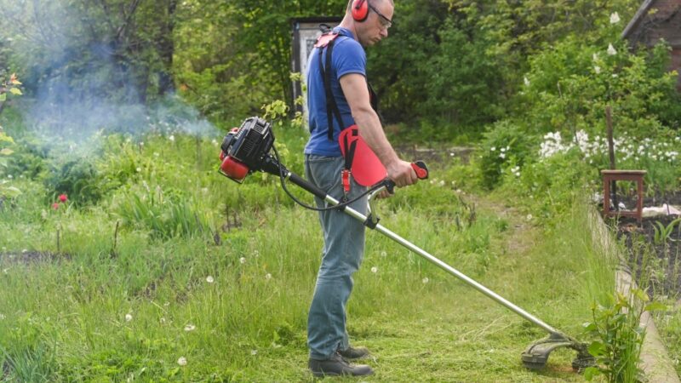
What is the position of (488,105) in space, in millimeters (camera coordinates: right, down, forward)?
(2234, -1294, 15102)

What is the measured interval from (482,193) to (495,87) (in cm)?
560

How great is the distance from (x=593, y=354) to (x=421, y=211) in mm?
4283

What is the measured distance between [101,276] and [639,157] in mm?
5485

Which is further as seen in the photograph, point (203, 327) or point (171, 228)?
point (171, 228)

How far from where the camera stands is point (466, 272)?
22.2 ft

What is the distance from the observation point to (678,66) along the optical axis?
39.6 feet

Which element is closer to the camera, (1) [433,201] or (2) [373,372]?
(2) [373,372]

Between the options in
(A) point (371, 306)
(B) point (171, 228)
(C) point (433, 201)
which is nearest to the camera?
(A) point (371, 306)

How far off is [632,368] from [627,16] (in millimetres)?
11172

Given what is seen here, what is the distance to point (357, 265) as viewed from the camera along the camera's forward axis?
4.74m

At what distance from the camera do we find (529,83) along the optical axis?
11938mm

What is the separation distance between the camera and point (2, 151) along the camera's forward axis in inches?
214

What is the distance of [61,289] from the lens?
5.45 meters

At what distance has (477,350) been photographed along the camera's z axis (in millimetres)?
5172

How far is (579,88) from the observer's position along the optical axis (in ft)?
34.1

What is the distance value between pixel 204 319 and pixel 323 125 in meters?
1.21

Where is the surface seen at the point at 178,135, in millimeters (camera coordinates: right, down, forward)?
(-1975, -679, 12156)

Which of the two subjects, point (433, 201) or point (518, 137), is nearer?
point (433, 201)

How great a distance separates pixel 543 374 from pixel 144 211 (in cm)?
363

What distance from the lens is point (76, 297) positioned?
18.1ft

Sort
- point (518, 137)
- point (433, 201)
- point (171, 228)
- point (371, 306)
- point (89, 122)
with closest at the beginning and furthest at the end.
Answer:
point (371, 306) → point (171, 228) → point (433, 201) → point (518, 137) → point (89, 122)

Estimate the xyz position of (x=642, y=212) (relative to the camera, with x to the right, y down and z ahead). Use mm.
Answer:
(2347, 162, 7766)
